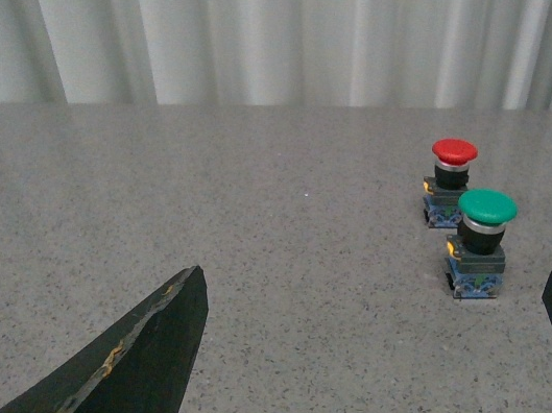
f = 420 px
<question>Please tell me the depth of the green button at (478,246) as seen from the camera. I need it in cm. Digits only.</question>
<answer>28.6</answer>
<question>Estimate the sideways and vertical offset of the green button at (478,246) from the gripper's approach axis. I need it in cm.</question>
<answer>right by 9.2 / down by 10.8</answer>
